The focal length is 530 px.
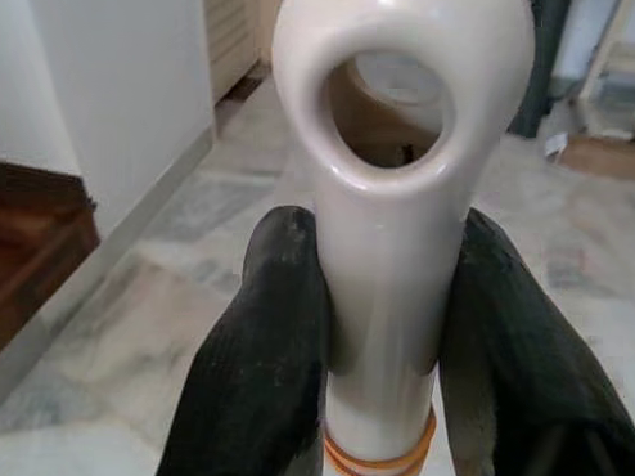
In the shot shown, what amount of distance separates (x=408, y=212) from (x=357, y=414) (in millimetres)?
47

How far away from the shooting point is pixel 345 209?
0.220 feet

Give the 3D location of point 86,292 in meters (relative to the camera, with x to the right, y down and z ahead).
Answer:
(-0.447, 0.105, 1.044)

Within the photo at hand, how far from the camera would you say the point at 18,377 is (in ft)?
2.971

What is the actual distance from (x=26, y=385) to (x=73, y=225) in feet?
0.914

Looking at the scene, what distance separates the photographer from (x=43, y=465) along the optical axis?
32.46 inches

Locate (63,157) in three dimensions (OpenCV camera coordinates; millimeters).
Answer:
(-448, -143, 940)

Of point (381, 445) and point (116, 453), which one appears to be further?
point (116, 453)

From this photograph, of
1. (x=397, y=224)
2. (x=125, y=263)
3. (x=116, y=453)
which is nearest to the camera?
(x=397, y=224)

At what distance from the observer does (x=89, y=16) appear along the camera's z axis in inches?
35.74

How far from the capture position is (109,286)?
1088 mm

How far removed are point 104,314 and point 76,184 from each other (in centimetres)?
25.2

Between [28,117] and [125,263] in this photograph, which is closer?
[28,117]

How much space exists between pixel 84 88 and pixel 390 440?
98.0 centimetres

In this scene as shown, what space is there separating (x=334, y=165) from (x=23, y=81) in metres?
0.963

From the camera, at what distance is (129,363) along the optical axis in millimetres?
948

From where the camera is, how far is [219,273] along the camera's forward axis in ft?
3.723

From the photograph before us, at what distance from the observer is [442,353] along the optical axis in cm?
8.8

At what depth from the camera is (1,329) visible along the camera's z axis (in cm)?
85.0

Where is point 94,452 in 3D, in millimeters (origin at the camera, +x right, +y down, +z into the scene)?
(-342, 328, 838)

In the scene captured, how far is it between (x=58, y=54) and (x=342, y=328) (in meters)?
0.940

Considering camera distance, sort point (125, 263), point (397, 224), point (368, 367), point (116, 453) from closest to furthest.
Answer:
point (397, 224), point (368, 367), point (116, 453), point (125, 263)

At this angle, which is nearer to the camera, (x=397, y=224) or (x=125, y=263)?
(x=397, y=224)
